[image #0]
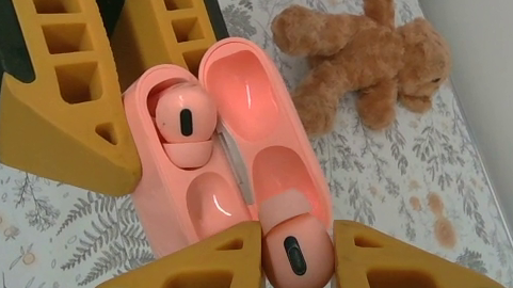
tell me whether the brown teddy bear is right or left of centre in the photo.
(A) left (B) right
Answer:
(B)
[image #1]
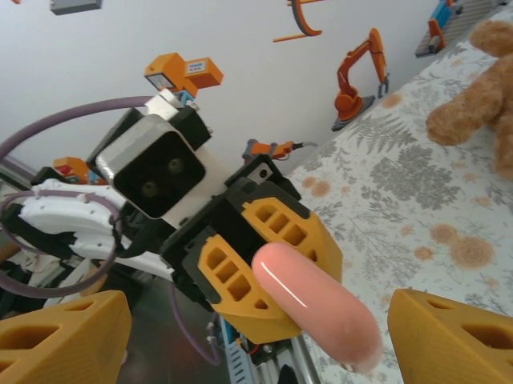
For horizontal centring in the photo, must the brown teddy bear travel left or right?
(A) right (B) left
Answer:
(B)
